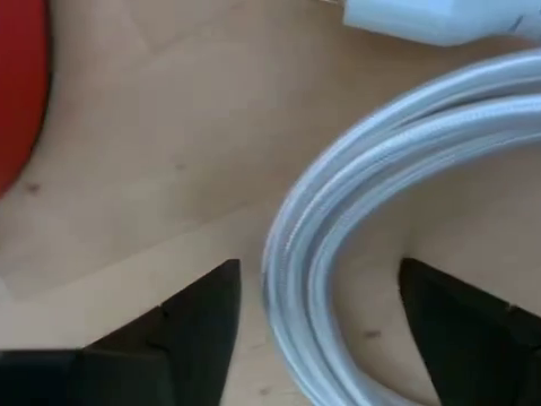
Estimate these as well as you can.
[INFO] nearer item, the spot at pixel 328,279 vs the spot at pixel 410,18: the spot at pixel 410,18
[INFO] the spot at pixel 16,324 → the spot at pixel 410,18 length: 164 millimetres
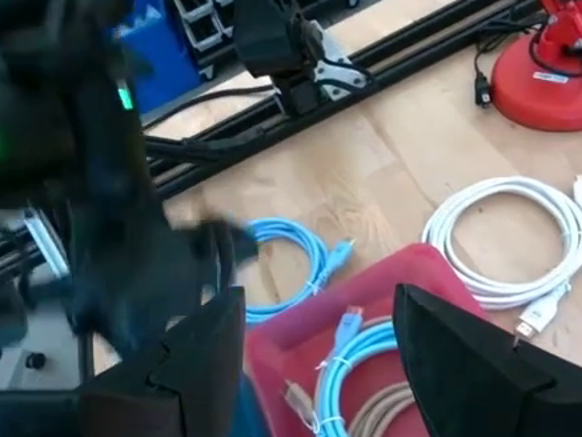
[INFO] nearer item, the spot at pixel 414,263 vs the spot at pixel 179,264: the spot at pixel 179,264
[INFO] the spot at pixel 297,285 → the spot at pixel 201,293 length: 244 millimetres
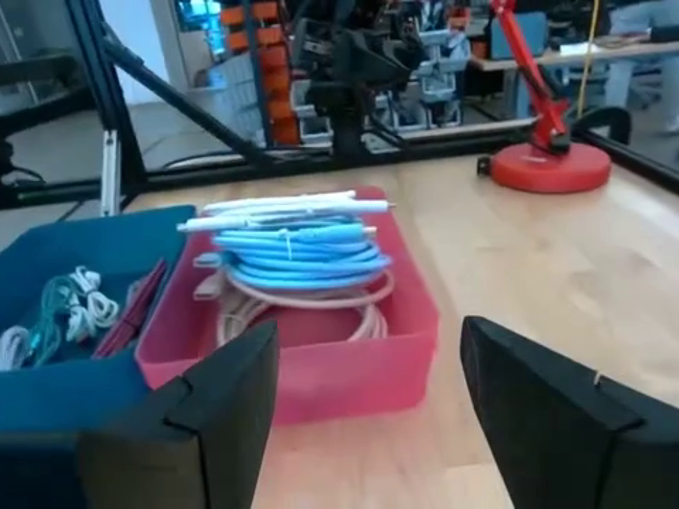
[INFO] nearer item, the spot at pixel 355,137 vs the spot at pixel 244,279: the spot at pixel 244,279
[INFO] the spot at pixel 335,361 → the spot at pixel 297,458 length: 64 millimetres
